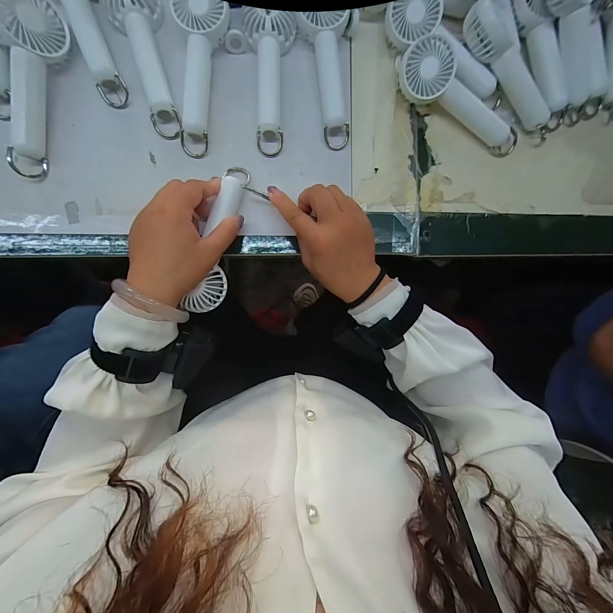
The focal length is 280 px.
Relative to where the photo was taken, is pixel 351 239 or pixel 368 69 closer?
pixel 351 239

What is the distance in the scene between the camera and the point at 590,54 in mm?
325

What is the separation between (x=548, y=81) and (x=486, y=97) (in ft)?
0.278

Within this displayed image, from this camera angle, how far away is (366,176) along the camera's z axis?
1.077 ft

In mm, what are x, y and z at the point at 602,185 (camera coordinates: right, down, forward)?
(379, -155, 355)

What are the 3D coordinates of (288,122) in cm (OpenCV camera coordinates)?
(-2.0, -20.9, 31.6)

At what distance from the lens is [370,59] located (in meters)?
0.325

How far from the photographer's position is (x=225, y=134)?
0.313 metres

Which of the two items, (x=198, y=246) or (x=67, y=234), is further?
(x=67, y=234)

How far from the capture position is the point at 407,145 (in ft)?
1.088

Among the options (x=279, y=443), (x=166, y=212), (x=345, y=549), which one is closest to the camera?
(x=345, y=549)

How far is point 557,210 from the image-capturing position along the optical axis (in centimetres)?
34.9

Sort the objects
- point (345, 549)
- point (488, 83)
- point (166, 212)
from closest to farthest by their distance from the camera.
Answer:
point (345, 549)
point (166, 212)
point (488, 83)

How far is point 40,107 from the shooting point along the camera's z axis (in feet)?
0.929

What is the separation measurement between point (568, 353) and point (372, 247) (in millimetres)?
400

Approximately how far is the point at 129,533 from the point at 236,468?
6.8 cm

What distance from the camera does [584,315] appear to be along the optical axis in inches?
17.73

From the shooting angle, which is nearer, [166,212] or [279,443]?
[279,443]

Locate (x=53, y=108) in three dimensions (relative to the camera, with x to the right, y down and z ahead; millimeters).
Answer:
(-267, -208, 292)

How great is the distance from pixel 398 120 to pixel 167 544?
0.425 meters

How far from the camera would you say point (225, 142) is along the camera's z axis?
315mm

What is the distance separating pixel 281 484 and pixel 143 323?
17.4cm

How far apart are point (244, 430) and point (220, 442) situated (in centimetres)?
2.1
